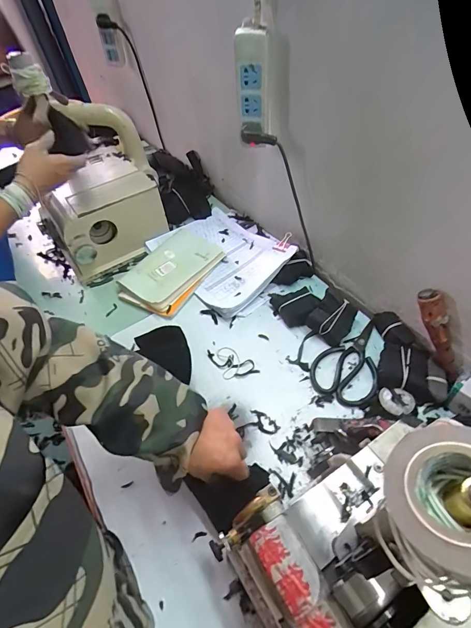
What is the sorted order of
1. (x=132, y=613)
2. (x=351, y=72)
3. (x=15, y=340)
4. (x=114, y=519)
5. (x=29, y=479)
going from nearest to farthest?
(x=29, y=479) → (x=15, y=340) → (x=132, y=613) → (x=114, y=519) → (x=351, y=72)

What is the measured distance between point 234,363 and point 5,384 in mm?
378

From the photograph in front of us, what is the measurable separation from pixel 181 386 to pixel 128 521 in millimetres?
222

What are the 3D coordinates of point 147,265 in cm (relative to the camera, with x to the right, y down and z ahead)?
(-19.1, -10.6, 75.7)

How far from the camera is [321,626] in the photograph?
279mm

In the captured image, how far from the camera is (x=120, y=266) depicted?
81.3 centimetres

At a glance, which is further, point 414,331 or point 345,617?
point 414,331

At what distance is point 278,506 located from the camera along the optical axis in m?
0.344

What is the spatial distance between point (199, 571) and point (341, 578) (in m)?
0.209

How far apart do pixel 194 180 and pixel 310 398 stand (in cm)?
72.9

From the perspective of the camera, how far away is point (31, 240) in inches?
36.72

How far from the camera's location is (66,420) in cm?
34.4

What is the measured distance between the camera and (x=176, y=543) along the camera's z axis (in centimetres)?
44.4

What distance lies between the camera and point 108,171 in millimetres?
850

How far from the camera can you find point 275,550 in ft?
1.028

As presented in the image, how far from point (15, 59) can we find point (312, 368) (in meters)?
0.931

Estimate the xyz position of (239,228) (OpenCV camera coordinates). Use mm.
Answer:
(10, -211, 859)

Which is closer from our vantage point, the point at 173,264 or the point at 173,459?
the point at 173,459

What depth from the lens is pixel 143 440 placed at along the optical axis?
0.356 metres

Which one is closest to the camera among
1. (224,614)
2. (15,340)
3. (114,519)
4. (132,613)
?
(15,340)

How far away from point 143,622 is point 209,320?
0.442 m

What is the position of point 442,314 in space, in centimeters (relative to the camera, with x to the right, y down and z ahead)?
(29.3, 0.0, 49.3)

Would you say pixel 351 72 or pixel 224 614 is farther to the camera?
pixel 351 72
